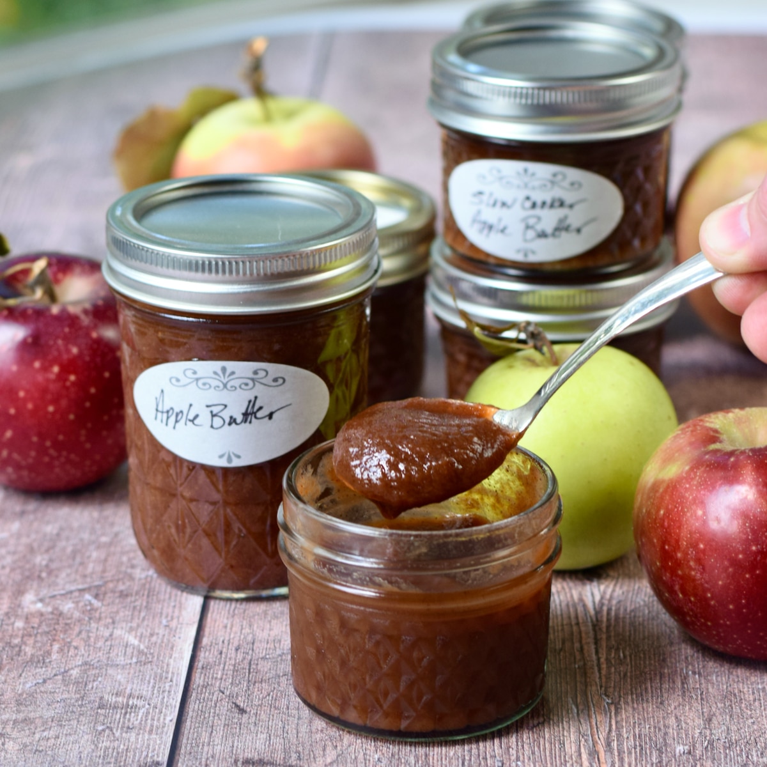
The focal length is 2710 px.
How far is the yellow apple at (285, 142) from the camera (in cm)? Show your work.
Opposite edges: (173, 162), (373, 153)
True span ~ 6.7 cm
Span in pixels = sqrt((373 - 173)**2 + (162 - 153)**2) = 200 px
Distance = focal length * true span / span in pixels = 2710 * 6.7 / 200 = 90.8 cm
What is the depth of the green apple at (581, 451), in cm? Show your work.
Opposite edges: (516, 352), (624, 554)
True span ~ 6.1 cm
Span in pixels = sqrt((624 - 516)**2 + (554 - 352)**2) = 229 px
Distance = focal length * true span / span in pixels = 2710 * 6.1 / 229 = 72.2 cm
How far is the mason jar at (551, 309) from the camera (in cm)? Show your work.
Opposite edges: (427, 305), (676, 306)
True span ~ 7.2 cm
Span in pixels = sqrt((676 - 427)**2 + (306 - 305)**2) = 249 px
Distance = focal length * true span / span in pixels = 2710 * 7.2 / 249 = 78.4 cm
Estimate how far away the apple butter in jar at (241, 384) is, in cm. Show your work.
Opposite edges: (241, 174), (241, 597)
True span ~ 10.9 cm
Span in pixels = 597 - 174 = 423 px
Distance = focal length * true span / span in pixels = 2710 * 10.9 / 423 = 69.8 cm
